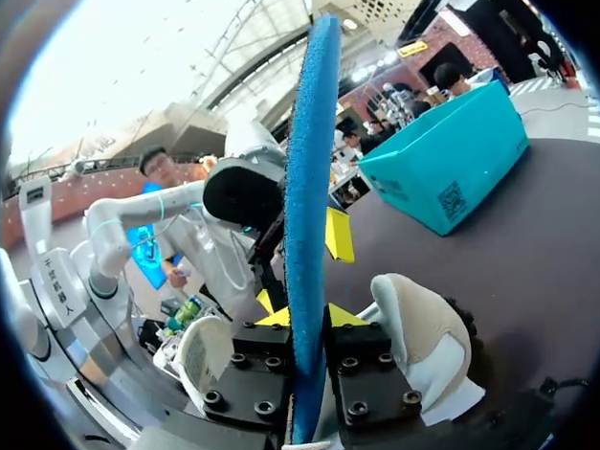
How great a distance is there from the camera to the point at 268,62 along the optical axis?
4609 millimetres

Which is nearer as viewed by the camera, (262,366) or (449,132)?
(262,366)

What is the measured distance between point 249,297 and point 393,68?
22.727ft

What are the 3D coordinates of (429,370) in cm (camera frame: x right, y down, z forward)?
(5.6, 6.4, 5.8)

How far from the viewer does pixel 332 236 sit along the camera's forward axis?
141 millimetres

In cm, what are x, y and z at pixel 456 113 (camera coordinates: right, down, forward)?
(21.6, -16.1, 18.6)

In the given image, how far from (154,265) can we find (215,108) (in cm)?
545.1

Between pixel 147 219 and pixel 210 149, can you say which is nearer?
pixel 147 219

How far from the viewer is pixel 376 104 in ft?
17.804

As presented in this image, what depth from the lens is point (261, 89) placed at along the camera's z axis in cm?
538.8

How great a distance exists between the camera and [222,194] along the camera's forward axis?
0.200 metres

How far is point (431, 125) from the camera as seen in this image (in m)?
0.482

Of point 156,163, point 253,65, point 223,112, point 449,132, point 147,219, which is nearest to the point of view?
point 449,132

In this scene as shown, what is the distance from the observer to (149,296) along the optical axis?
1.737 meters

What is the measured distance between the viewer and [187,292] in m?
2.282

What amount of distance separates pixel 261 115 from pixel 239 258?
6589 mm

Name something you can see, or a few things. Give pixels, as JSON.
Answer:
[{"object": "insole", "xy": [305, 187]}]

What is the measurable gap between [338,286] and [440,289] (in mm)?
206
